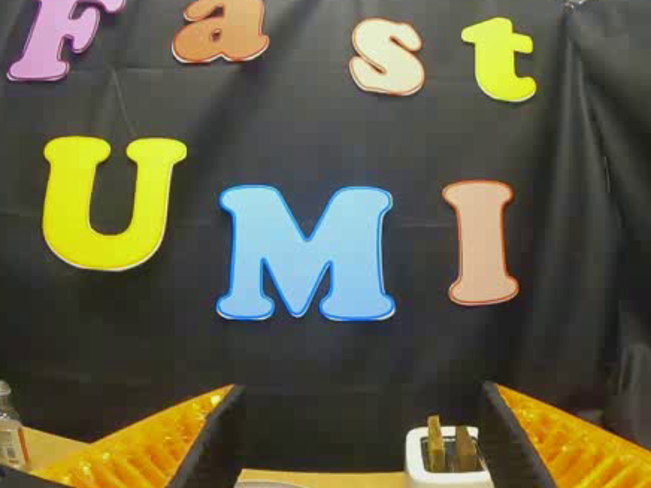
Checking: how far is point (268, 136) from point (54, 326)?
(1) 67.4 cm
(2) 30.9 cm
(1) 67.4 cm
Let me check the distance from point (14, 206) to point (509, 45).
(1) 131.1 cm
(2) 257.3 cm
(1) 131.1 cm
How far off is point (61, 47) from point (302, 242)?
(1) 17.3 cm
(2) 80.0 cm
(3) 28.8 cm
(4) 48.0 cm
(2) 80.0 cm
